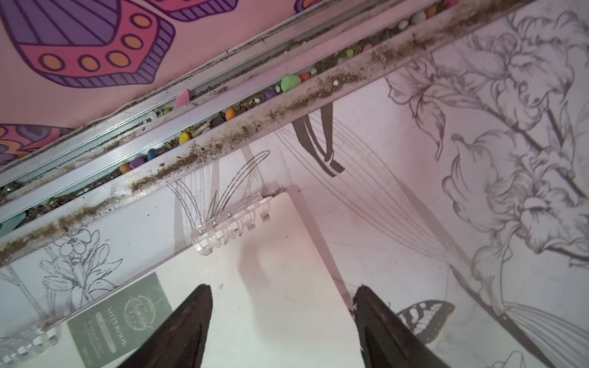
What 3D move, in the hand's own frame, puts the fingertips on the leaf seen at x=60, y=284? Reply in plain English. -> The TCP reaches the leaf seen at x=60, y=284 after a tool-frame translation of 13.7 centimetres left, 2.2 centimetres down and 2.3 centimetres forward.
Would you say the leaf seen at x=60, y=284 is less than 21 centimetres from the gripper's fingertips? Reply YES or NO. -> YES
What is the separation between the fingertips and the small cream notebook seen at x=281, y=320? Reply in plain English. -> Distance from the claw tips to the small cream notebook seen at x=281, y=320 is estimated at 3.6 centimetres.
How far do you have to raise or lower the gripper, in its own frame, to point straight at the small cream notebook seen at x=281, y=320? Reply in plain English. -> In gripper coordinates, the vertical correction needed to align with the small cream notebook seen at x=281, y=320 is 3.4 centimetres down.
